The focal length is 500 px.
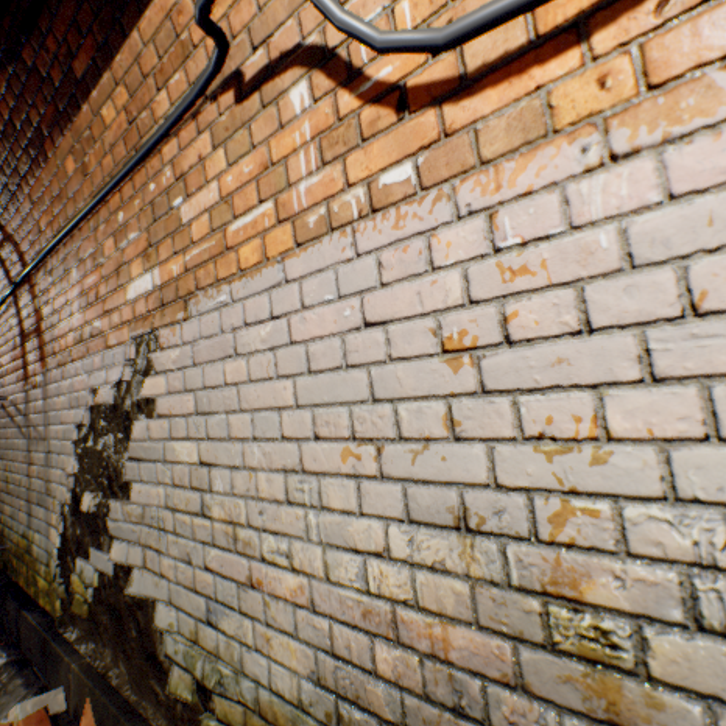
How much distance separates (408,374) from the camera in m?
1.16

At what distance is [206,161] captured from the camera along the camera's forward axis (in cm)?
175

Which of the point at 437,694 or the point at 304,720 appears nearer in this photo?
the point at 437,694

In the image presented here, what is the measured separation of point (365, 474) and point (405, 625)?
0.34 meters

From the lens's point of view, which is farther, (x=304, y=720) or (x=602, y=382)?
(x=304, y=720)

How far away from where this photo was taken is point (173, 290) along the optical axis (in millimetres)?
2017

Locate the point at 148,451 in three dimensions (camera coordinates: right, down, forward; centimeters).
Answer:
(-94, 38, 222)

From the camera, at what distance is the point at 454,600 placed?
111 centimetres

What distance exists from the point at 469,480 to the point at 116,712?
2.11 meters

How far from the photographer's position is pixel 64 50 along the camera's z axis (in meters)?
2.25

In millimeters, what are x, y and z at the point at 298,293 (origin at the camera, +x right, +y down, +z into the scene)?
(-190, -208, 1443)

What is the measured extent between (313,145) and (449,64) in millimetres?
460

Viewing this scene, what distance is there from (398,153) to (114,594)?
2495 millimetres

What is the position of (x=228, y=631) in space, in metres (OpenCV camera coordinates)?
(-0.46, 0.90, 1.78)

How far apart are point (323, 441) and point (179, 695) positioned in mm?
1288

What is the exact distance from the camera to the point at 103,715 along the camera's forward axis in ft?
7.66

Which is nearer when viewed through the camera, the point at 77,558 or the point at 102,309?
the point at 102,309

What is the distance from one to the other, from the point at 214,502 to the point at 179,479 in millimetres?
279

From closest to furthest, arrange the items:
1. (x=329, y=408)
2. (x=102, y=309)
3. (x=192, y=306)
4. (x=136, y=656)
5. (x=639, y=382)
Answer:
(x=639, y=382) < (x=329, y=408) < (x=192, y=306) < (x=136, y=656) < (x=102, y=309)

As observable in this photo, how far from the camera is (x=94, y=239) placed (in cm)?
263

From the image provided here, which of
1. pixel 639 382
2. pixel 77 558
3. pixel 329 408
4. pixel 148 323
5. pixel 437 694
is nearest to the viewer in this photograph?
pixel 639 382

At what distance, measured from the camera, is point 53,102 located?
8.27 ft

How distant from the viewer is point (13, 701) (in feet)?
9.51
